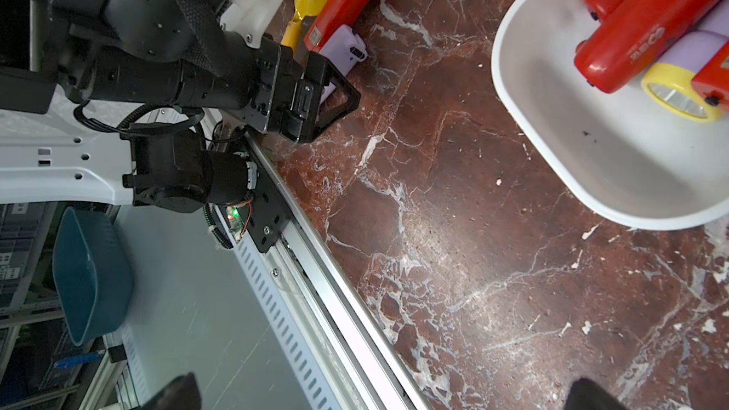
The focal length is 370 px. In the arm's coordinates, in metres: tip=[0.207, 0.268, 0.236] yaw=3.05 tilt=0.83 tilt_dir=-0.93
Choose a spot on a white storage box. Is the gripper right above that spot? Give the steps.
White storage box: at (659, 171)
Where the gripper would land: (559, 284)
Gap right in the image: about 0.064 m
Gap up in the image: about 0.074 m
Image right, in the arm's axes = (cos(yaw), sin(yaw)) = (cos(3.05), sin(3.05)) = (-0.996, 0.091)
Image up, in the arm's axes = (-sin(yaw), cos(yaw)) = (-0.091, -0.996)
Move = gap right * image right + gap up * image up = 0.064 * (-0.996, 0.091) + 0.074 * (-0.091, -0.996) = (-0.070, -0.068) m
New position = tip + move = (0.207, 0.268) + (-0.070, -0.068) = (0.137, 0.200) m
Length of the move = sqrt((-0.070)^2 + (-0.068)^2) = 0.098 m
Lined up (within 0.02 m)? 0.098 >= 0.02, so no
